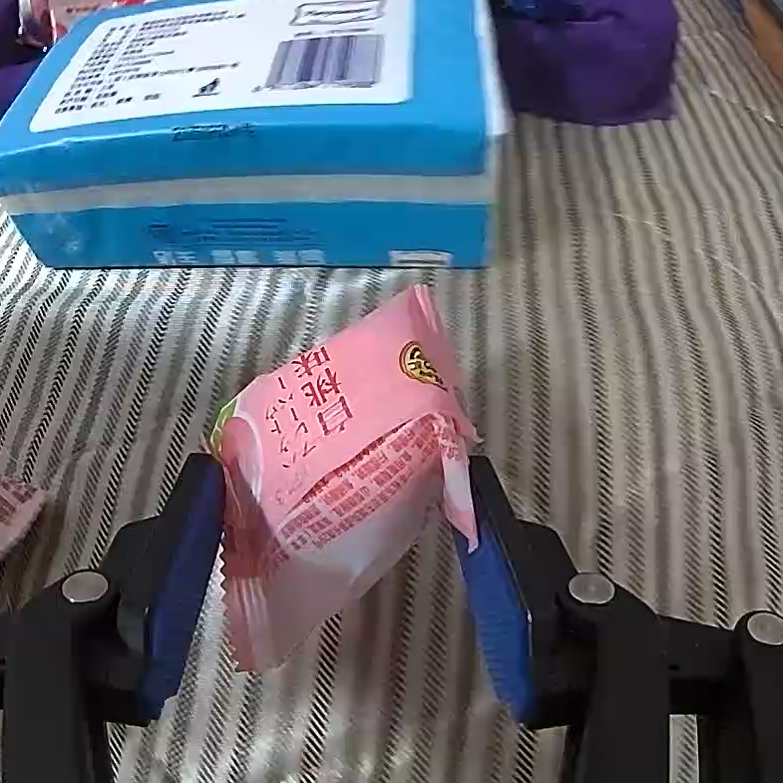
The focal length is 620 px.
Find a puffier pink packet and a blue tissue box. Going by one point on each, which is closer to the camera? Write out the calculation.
Puffier pink packet: pixel (339, 447), depth ≈ 10.7 cm
Blue tissue box: pixel (295, 123), depth ≈ 14.8 cm
Compare the depths: 10.7 < 14.8
Closer to the camera: puffier pink packet
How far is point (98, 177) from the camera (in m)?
0.168
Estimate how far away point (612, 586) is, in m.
0.075
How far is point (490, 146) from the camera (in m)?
0.144
